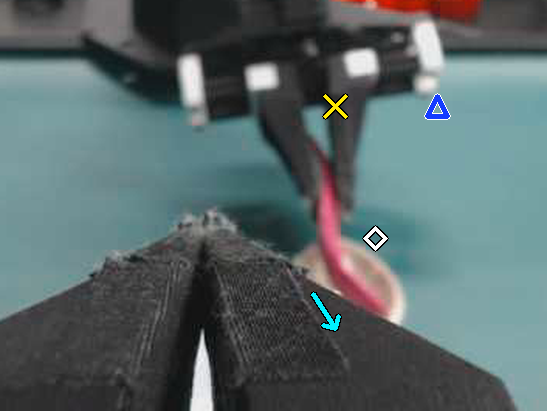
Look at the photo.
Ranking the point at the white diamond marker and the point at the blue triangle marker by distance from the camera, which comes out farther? point at the blue triangle marker
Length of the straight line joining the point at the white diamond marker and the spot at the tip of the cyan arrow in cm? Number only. 50.4
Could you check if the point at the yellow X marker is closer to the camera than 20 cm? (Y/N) N
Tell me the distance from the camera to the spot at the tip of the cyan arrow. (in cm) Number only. 7.8
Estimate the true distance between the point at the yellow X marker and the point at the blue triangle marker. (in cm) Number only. 21.8
